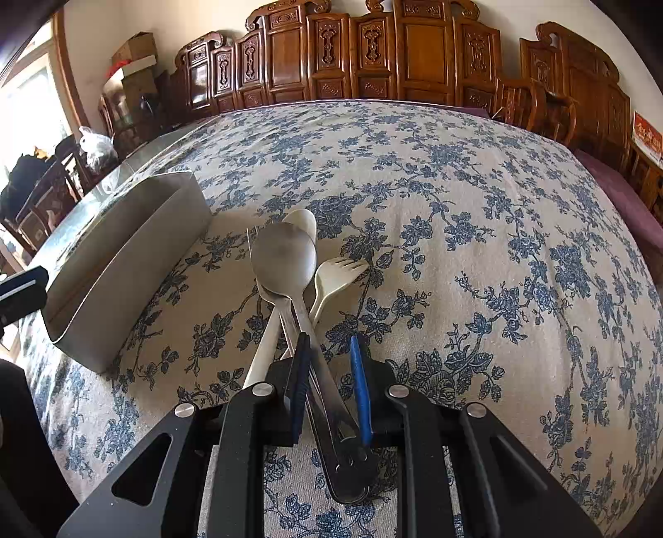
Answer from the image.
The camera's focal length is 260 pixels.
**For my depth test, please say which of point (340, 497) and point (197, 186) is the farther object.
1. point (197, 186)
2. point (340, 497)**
1. point (197, 186)

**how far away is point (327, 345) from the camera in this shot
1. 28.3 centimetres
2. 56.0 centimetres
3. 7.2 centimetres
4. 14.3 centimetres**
4. 14.3 centimetres

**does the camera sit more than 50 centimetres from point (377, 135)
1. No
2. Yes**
1. No

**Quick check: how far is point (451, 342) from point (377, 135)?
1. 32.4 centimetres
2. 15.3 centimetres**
1. 32.4 centimetres

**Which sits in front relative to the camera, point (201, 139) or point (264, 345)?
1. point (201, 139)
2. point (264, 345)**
2. point (264, 345)

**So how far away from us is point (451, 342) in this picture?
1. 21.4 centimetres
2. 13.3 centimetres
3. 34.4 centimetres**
2. 13.3 centimetres

